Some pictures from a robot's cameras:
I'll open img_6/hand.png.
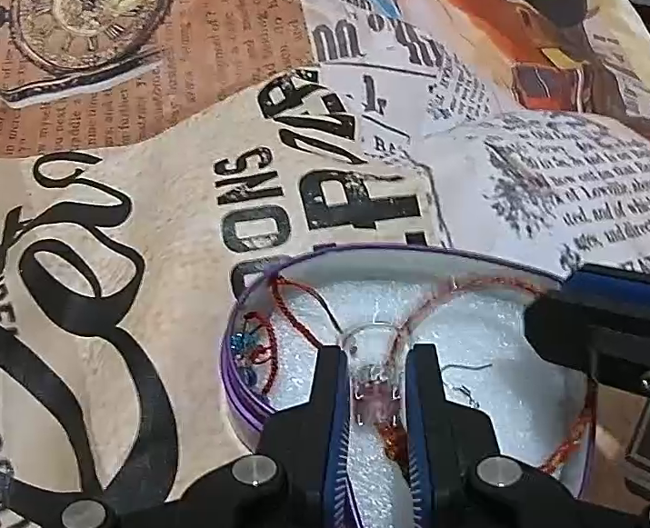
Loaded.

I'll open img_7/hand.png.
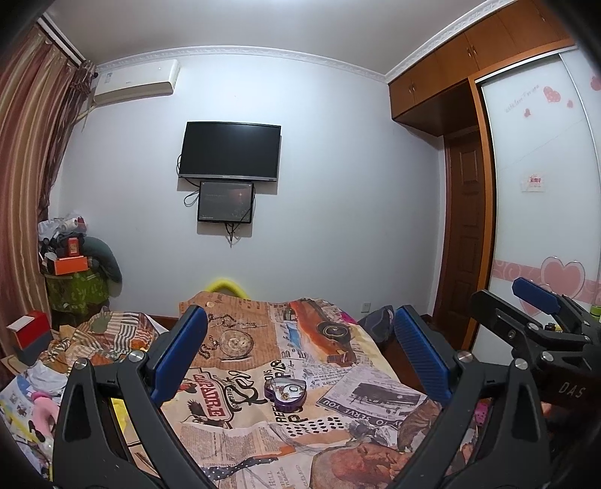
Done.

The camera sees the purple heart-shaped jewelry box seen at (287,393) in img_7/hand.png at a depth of 44.6 cm.
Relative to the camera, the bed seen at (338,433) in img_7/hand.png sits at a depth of 33.6 cm.
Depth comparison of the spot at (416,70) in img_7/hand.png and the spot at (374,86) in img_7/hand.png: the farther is the spot at (374,86) in img_7/hand.png.
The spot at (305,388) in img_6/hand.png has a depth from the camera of 13.9 cm.
